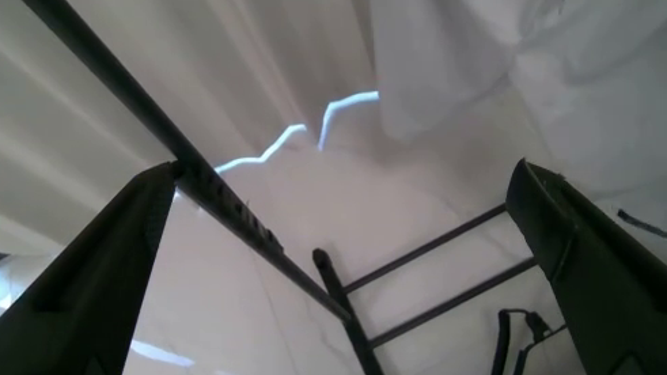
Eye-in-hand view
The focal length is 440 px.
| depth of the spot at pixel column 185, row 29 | 96.2 centimetres |
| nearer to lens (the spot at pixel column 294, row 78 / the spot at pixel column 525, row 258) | the spot at pixel column 525, row 258 |
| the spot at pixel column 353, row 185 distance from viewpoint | 122.9 centimetres |
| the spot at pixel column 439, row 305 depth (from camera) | 101.6 centimetres |
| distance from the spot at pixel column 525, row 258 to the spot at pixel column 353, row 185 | 45.9 centimetres |
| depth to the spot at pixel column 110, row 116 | 102.3 centimetres |
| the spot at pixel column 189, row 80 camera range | 106.6 centimetres |
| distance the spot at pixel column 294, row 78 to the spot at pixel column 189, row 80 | 27.4 centimetres |
